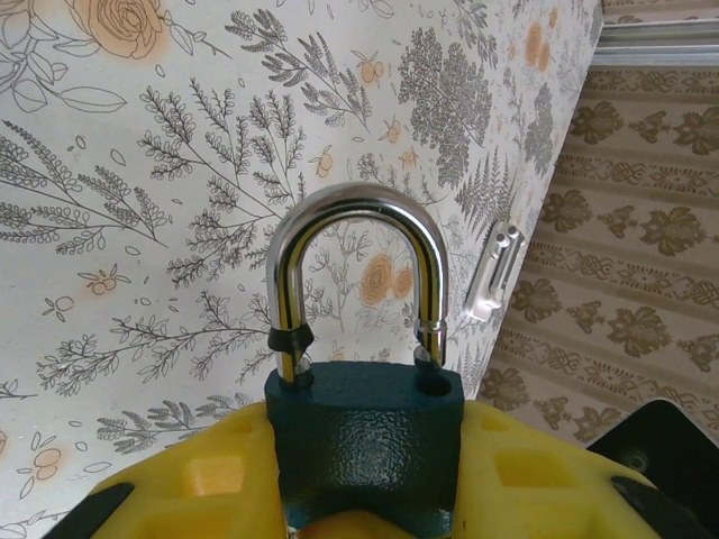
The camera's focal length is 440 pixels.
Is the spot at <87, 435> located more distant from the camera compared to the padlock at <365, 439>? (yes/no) yes
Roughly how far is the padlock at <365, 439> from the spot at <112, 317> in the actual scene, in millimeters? The vector from the padlock at <365, 439> to the spot at <112, 317> has a length of 143 mm.
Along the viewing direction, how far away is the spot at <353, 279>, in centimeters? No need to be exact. The depth of the spot at <353, 279> is 30 cm.
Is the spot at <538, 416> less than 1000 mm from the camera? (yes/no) yes
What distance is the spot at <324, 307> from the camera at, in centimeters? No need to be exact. From the lens, the spot at <324, 307> is about 29 cm away.
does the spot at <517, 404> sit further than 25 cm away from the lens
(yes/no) yes
